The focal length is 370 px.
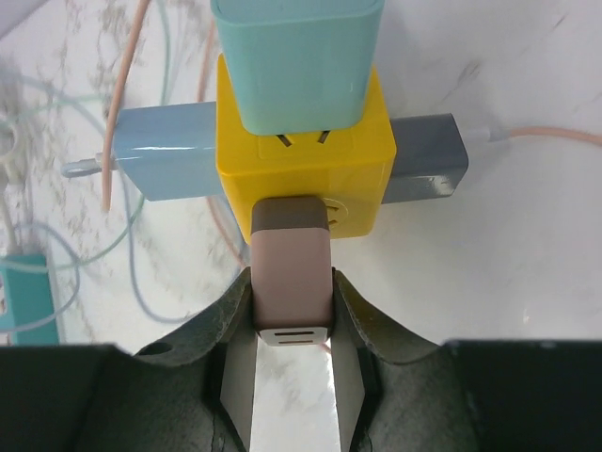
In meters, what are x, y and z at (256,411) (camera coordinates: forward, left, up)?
(0.225, 0.026, -0.113)

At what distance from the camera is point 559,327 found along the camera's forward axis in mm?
156

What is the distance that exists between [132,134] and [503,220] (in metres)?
0.160

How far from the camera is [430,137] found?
14.2 cm

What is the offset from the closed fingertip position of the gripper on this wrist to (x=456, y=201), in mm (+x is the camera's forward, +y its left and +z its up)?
(26, -77, 33)

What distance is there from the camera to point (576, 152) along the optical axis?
15.4 cm

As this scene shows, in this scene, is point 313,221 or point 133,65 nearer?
point 313,221

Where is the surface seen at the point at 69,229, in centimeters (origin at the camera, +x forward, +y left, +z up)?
(31.5, 19.9, -0.2)

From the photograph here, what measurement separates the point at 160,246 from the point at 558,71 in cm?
25.1

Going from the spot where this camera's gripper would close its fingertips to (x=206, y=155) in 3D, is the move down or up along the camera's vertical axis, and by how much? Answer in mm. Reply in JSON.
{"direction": "up", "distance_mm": 47}

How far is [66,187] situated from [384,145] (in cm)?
31.4

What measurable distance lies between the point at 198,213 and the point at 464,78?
0.574 feet

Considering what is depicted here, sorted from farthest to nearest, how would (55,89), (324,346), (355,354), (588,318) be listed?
(55,89)
(324,346)
(588,318)
(355,354)

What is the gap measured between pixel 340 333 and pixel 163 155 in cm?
9.3

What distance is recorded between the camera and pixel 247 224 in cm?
13.3

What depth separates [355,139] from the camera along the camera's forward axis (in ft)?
0.333

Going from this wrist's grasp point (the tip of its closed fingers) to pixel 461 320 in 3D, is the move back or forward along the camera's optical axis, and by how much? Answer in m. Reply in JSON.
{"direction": "forward", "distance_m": 0.024}

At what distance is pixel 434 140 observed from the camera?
142 millimetres

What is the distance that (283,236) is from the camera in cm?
11.5

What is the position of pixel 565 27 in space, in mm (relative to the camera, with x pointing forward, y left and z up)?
(156, -114, 85)

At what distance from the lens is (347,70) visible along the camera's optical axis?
0.078 meters

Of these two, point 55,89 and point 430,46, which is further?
point 55,89

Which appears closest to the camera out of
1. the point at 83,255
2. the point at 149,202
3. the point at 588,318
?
the point at 588,318

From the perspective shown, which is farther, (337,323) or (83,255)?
(83,255)

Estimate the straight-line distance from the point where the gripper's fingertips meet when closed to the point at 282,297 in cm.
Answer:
3.6

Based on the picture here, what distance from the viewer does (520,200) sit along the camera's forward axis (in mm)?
163

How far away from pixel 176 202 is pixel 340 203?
16.6 cm
